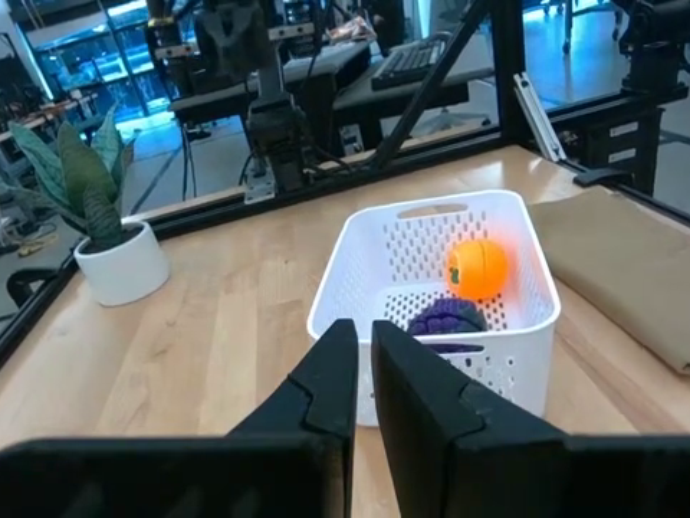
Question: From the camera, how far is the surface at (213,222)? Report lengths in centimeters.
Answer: 73.2

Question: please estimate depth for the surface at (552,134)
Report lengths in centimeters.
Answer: 67.0

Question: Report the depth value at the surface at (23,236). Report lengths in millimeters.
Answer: 3532

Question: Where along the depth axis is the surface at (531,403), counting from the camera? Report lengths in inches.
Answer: 10.8

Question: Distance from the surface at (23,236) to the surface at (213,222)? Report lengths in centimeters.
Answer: 364.1

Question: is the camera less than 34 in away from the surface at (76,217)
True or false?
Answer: True.

